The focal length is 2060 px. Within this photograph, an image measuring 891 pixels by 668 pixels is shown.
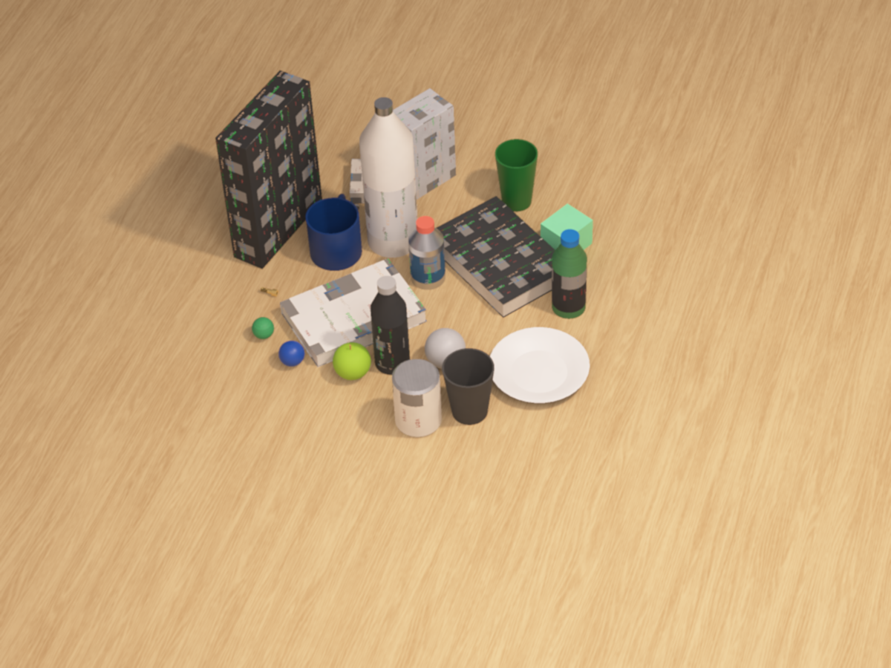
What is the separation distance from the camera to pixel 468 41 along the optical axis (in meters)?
3.90

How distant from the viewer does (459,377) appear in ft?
10.70

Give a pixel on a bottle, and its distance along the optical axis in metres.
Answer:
(569, 277), 3.334 metres

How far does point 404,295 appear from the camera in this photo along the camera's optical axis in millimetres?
3416

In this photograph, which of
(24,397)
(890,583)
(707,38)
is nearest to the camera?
(890,583)

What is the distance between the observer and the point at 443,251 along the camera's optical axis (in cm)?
342.6

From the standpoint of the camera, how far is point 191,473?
126.48 inches

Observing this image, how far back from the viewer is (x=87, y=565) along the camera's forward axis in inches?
122.04

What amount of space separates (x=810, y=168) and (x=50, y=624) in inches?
60.81

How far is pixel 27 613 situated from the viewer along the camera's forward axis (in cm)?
304.5

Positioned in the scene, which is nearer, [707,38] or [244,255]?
[244,255]

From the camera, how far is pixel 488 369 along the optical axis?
3.23 m

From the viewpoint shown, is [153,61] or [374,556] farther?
[153,61]

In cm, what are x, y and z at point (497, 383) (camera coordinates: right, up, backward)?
(8.3, -7.9, -329.0)

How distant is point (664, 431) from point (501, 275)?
405 millimetres

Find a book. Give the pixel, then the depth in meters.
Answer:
(344, 311), 3.397 meters

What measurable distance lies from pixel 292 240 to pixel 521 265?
1.339 ft

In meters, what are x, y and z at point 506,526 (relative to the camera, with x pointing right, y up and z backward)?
(0.093, -0.293, -3.124)

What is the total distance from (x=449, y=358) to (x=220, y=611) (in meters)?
0.54
